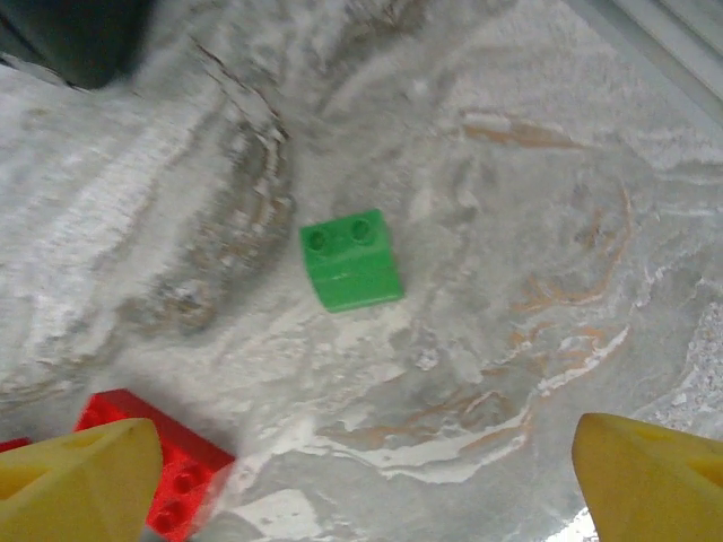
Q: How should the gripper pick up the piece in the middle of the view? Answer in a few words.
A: Grip it by opposite sides.
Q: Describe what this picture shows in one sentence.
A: A green toy brick sits on a grey and white marbled surface with rust-brown streaks, with red brick pieces at the lower left, yellow gripper fingers at the bottom corners and a dark object at the top left.
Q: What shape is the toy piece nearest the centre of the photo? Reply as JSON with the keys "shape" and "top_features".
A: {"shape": "block with a curved slope on one side", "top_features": "two round studs"}
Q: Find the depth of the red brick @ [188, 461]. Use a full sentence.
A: The scene depth at the red brick @ [188, 461] is 17.0 cm.
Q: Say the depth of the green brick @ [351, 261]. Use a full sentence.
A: Looking through the camera, the green brick @ [351, 261] is about 16.0 cm away.
